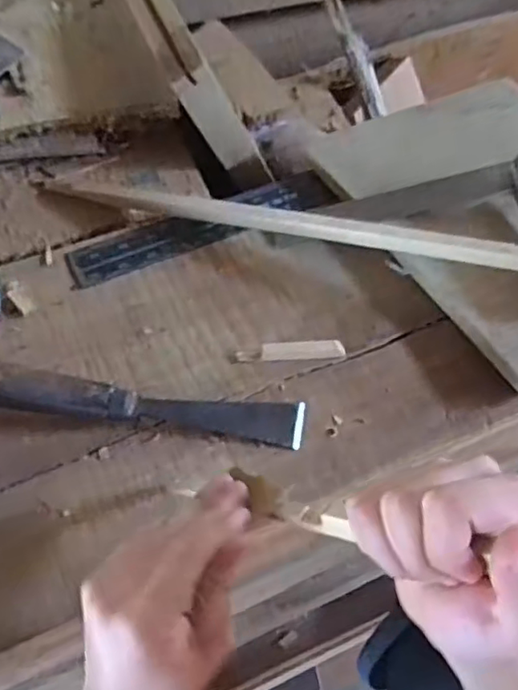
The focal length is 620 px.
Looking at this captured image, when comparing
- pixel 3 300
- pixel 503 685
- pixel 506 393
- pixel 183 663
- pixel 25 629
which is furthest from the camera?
pixel 3 300

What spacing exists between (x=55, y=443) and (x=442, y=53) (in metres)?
0.905

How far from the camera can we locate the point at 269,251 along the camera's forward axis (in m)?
0.549

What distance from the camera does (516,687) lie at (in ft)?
0.842

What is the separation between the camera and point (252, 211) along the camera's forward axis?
552 mm

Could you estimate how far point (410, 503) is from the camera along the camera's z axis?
0.770 ft

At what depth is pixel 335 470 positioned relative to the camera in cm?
42.8

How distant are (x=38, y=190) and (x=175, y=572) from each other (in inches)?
16.61

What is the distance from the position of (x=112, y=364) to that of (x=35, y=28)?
353 millimetres

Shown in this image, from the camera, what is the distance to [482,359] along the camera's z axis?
468mm

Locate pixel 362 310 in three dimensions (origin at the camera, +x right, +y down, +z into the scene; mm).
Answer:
(86, -27, 502)

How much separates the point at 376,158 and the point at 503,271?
17.2 cm

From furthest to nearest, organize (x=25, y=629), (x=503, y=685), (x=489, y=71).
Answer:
(x=489, y=71) > (x=25, y=629) > (x=503, y=685)

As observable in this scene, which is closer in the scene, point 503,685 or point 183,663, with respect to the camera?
point 503,685

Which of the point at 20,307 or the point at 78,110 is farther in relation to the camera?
the point at 78,110

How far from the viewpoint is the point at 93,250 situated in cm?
56.1

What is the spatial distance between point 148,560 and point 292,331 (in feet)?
0.771

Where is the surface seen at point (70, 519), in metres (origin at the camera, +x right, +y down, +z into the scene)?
(-0.125, 0.118, 0.420)

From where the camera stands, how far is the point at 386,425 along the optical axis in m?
0.444

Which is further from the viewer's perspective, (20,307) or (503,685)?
(20,307)

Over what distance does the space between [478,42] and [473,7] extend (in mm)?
78

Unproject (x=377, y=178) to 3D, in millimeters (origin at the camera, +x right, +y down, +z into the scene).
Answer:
(109, -149, 571)

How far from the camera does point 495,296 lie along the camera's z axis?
0.484 m
